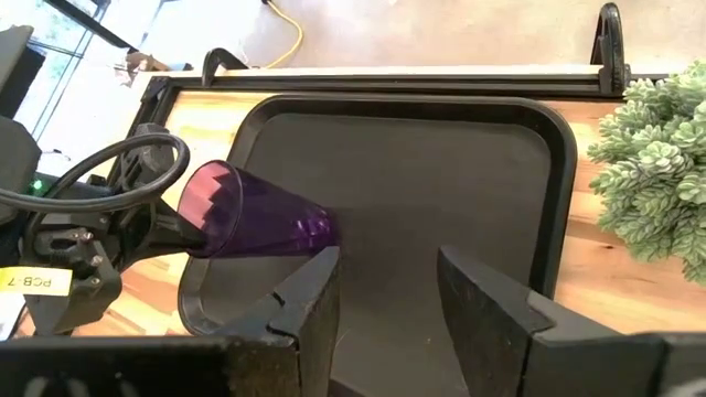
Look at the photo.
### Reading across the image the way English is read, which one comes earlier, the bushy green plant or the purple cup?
The purple cup

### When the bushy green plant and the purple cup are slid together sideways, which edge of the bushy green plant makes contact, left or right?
Left

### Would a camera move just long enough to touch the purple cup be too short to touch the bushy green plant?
No

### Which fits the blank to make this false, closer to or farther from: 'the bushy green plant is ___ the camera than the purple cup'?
Farther from

